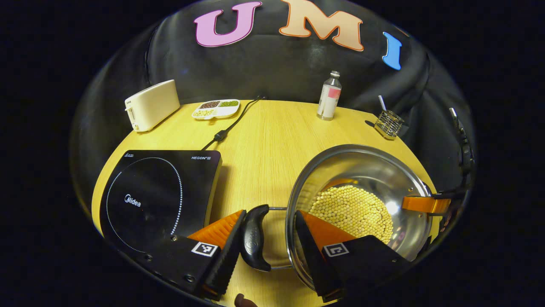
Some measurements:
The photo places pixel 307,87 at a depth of 0.477 m.
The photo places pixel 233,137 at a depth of 0.320 m.
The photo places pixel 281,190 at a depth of 0.216 m.
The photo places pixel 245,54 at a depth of 0.382 m.
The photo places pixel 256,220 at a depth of 0.115 m.
